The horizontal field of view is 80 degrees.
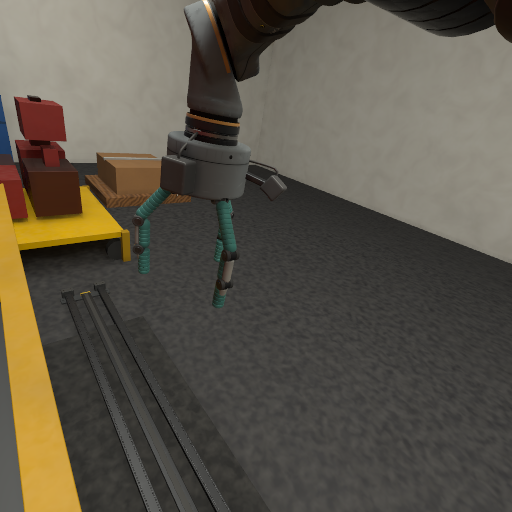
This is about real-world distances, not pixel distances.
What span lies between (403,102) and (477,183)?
5.444ft

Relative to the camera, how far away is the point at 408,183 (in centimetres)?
482.1

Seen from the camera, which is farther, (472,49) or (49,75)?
(49,75)

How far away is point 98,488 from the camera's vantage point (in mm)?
1118

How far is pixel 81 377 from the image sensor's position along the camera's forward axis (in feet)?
4.974

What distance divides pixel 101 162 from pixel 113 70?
2053 mm

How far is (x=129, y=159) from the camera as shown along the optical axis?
13.125ft

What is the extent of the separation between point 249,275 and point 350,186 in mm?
3753

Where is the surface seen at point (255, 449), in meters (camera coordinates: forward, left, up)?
(1.348, 0.002, -0.862)

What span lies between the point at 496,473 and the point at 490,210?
3707mm

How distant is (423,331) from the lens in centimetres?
233.8

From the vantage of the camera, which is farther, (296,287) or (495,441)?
(296,287)

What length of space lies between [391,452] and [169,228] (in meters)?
2.775

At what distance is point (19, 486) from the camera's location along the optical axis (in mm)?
439

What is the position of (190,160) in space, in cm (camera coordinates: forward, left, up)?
(32.4, 7.0, 10.2)

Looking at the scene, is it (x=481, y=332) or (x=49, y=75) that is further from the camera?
(x=49, y=75)

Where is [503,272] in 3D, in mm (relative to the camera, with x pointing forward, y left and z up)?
(3675, -3006, -200)

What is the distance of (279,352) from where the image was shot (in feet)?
6.247

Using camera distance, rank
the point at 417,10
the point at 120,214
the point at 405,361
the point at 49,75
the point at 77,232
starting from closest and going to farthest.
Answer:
the point at 417,10
the point at 405,361
the point at 77,232
the point at 120,214
the point at 49,75

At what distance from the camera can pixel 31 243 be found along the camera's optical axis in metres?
2.115

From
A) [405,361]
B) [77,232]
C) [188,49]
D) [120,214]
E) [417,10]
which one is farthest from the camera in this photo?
[188,49]

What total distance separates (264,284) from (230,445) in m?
1.399

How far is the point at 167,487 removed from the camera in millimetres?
1154
